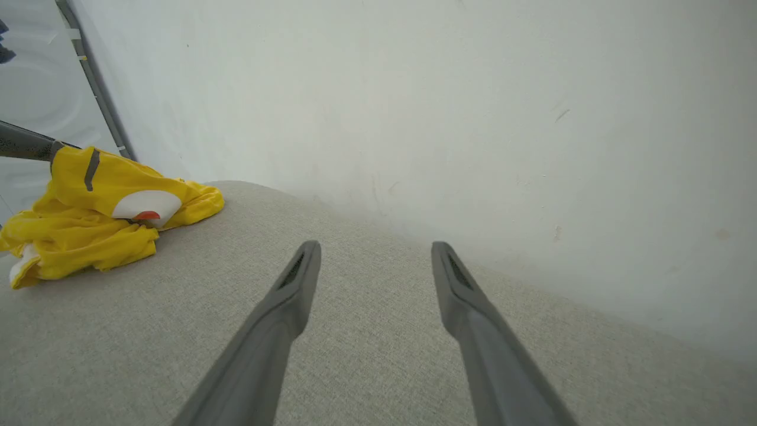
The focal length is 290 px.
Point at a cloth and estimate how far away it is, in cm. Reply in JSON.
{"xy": [106, 206], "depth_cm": 25.9}
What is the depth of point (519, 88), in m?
0.282
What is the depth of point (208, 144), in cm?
81.3
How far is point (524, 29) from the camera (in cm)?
25.8
